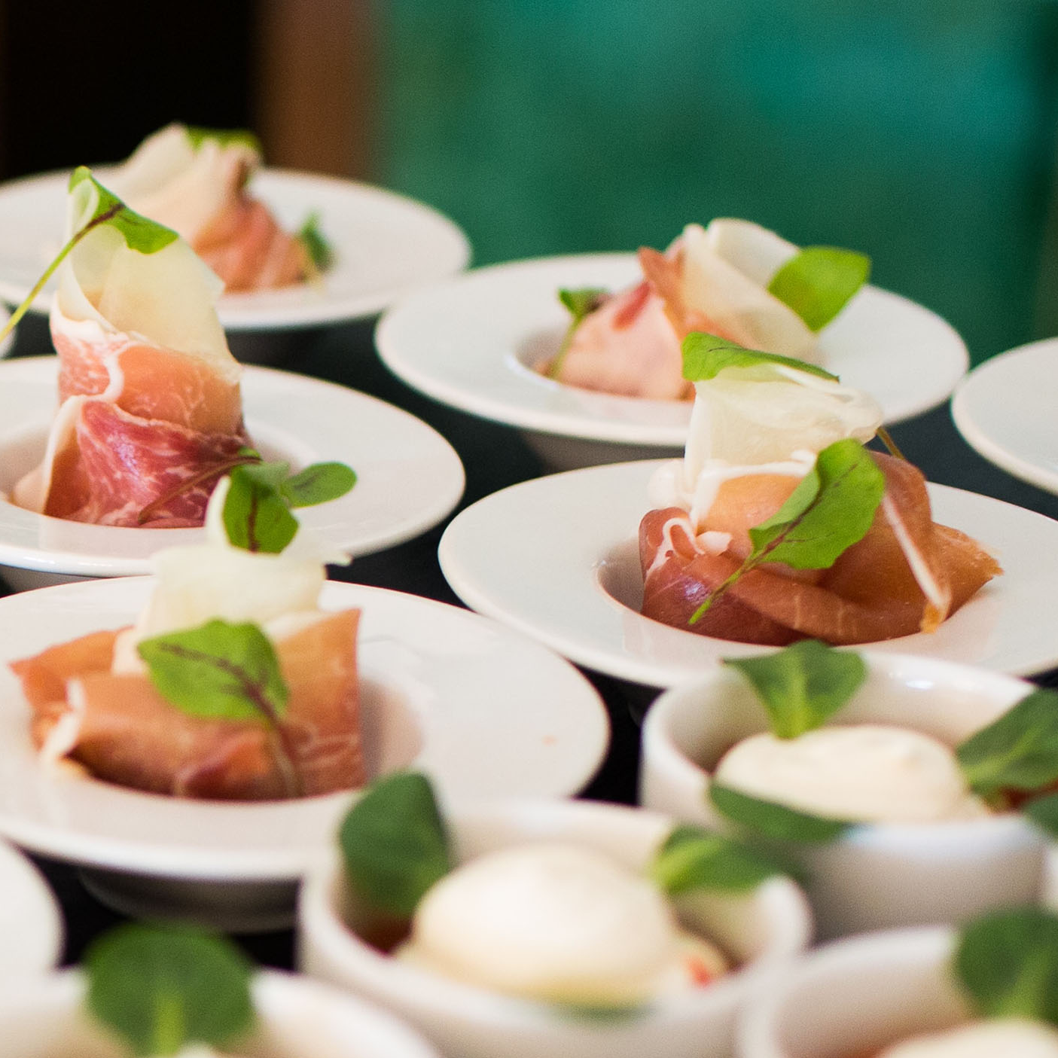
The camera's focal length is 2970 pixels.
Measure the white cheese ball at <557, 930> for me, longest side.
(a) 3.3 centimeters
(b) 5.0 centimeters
b
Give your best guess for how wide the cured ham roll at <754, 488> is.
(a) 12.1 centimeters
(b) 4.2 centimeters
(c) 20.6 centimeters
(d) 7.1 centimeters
d
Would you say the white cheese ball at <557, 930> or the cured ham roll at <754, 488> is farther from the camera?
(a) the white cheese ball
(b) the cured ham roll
b
